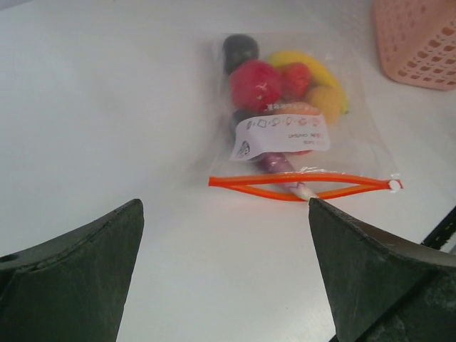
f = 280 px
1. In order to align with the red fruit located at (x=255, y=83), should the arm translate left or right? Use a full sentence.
Compared with the jaws, the red fruit located at (x=255, y=83) is off to the right.
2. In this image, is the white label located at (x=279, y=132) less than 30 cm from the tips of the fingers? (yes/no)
yes
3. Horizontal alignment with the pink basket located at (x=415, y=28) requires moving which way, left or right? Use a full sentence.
To center on the pink basket located at (x=415, y=28), the arm must translate right.
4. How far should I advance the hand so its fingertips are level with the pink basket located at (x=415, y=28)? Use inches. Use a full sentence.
Along where the gripper points, the separation between its tips and the pink basket located at (x=415, y=28) is 13.4 in.
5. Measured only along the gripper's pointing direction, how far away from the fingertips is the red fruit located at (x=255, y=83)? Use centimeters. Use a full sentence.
The red fruit located at (x=255, y=83) lies ahead of the gripper tips, along the gripper axis, by 25.1 cm.
